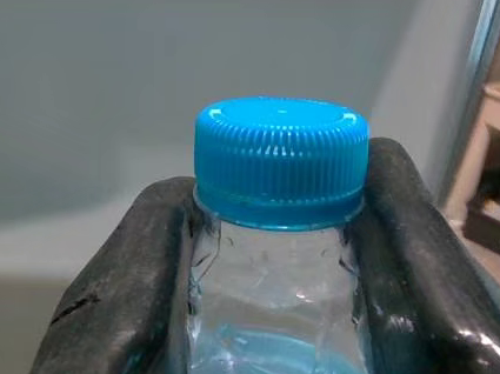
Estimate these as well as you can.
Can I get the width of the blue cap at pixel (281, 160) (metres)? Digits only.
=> 0.028
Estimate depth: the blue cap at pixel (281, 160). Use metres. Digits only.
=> 0.069
